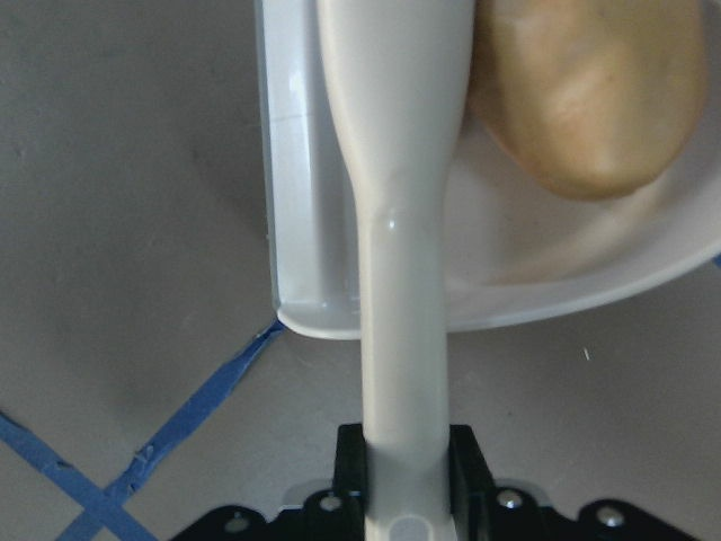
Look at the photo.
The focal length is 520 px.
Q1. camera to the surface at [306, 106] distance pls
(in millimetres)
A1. 205 mm

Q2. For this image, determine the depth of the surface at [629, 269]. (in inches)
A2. 8.5 in

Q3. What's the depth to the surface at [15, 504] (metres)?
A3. 0.219 m

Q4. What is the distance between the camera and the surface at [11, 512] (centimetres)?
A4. 22.0 cm

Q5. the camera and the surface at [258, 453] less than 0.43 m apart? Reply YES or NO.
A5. YES

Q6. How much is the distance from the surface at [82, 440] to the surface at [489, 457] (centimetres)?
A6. 17.2 cm

